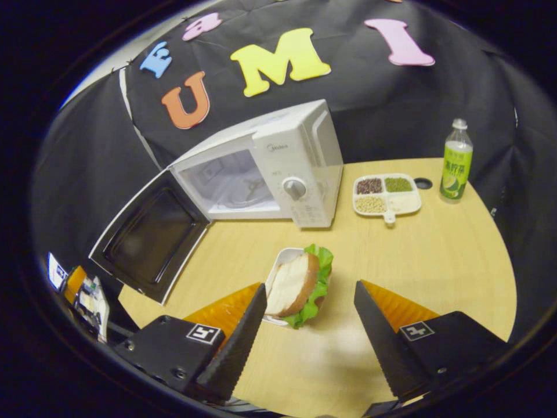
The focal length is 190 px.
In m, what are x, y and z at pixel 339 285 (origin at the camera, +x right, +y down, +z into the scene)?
(0.098, 0.144, 0.274)

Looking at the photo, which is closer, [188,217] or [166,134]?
[188,217]

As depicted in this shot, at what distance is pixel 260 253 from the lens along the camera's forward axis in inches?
15.80

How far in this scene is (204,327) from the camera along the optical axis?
7.2cm

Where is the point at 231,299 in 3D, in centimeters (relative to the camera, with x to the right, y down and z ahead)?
(-3.5, 7.1, 11.5)

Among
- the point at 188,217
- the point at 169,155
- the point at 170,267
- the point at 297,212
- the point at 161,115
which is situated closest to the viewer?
the point at 297,212

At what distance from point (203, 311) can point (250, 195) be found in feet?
1.489

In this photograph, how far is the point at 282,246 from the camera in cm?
39.6

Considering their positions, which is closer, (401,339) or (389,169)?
(401,339)

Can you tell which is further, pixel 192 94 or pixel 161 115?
pixel 161 115

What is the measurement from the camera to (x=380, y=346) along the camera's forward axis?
0.065 m

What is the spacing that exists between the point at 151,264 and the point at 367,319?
0.506 meters

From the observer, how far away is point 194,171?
526mm

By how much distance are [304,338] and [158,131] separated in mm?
1305

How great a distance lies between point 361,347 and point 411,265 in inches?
6.82

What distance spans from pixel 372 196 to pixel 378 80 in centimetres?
47.0

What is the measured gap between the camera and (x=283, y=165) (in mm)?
301

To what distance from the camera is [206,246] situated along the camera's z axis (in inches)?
19.48

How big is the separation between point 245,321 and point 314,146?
1.000 ft

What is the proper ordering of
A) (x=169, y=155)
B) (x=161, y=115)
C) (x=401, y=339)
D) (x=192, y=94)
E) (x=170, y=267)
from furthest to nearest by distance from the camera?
(x=169, y=155) → (x=161, y=115) → (x=192, y=94) → (x=170, y=267) → (x=401, y=339)

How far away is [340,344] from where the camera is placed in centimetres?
18.7

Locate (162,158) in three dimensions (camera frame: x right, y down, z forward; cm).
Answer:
(-80.5, -38.9, 105.2)

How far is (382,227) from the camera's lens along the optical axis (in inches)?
13.19
